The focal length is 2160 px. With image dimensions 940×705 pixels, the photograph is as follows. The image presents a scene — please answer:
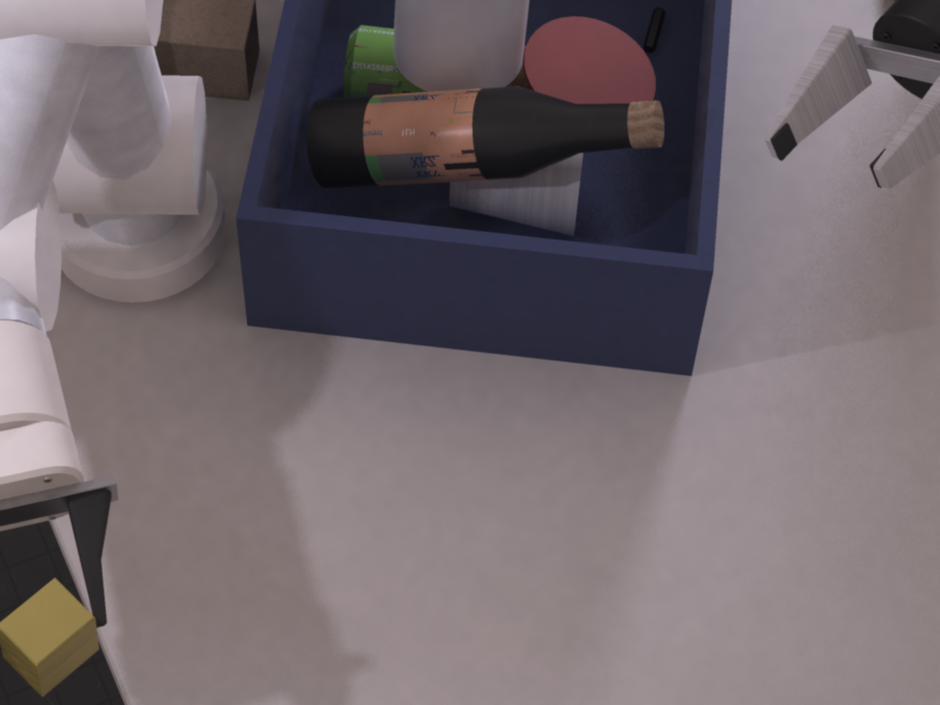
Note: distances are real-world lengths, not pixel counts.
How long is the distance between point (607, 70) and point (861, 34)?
236 mm

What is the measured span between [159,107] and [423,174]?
187mm

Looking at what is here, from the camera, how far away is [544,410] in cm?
142.0

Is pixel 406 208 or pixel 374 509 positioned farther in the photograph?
pixel 406 208

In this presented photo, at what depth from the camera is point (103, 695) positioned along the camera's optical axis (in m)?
2.28

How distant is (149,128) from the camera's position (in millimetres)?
1321

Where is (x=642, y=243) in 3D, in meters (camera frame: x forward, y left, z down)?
(1.494, -0.120, -0.076)

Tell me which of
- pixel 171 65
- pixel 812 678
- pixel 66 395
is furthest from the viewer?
pixel 171 65

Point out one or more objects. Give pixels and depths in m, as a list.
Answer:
- coaster (587, 63): 1.486 m

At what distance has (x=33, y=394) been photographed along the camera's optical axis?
1.16m

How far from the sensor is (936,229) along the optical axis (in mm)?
1511

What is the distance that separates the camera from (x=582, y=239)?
1494mm

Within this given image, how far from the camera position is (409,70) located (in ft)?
4.75

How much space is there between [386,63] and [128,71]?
306mm

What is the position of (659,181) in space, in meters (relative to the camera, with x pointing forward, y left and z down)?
(1.524, -0.134, -0.121)

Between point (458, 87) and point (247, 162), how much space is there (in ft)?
0.59

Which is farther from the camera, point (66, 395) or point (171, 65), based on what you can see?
point (171, 65)

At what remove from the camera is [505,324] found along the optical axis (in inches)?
55.63
